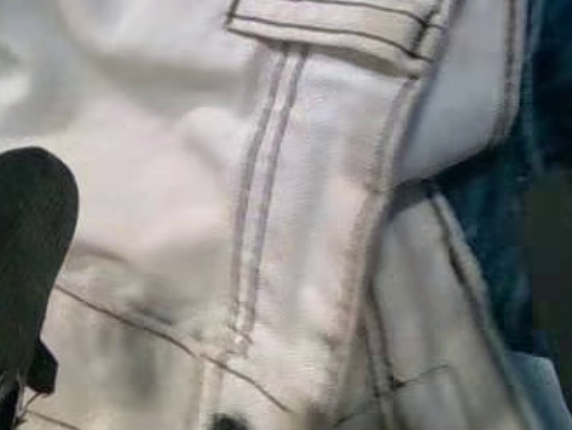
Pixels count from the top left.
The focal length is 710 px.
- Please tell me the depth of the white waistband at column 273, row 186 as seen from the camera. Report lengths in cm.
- Approximately 13.9 cm.
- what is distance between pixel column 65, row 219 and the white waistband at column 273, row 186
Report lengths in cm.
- Approximately 5.0 cm.
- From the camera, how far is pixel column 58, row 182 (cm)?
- Approximately 9.6 cm.
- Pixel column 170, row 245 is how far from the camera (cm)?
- Approximately 15.1 cm.
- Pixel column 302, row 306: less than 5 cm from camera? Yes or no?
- No.
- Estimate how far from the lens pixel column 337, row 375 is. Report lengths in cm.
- Approximately 12.7 cm.
